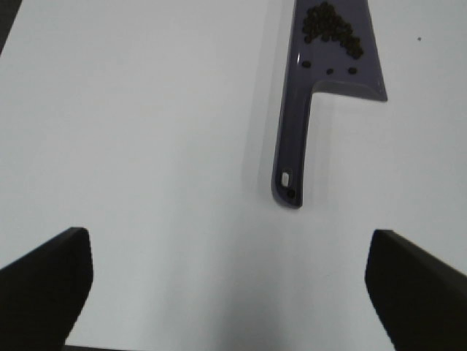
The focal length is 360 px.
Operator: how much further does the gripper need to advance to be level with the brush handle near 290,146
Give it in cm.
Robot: 24.8cm.
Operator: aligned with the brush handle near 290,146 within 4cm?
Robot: No.
